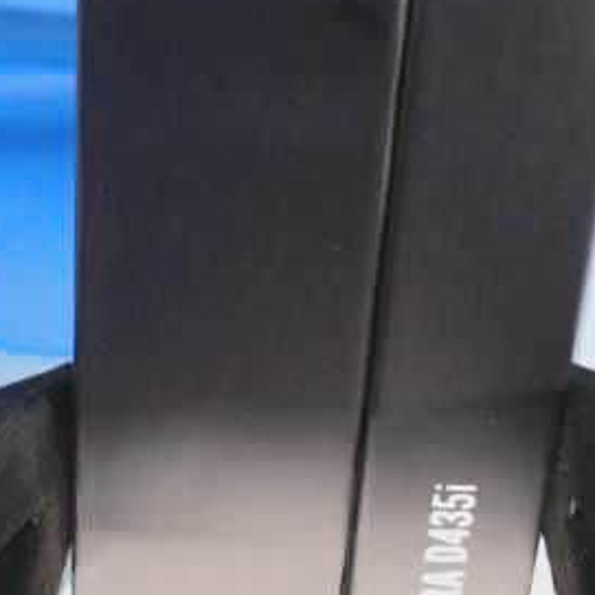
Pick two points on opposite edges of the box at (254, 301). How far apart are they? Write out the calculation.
Physical span ≈ 2.7 cm
Opposite edges: (78, 296), (372, 305)
Span in the image = √((372 - 78)² + (305 - 296)²) = 294 px
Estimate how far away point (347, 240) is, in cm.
13.0
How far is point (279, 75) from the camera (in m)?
0.121
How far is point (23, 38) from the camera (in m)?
0.393
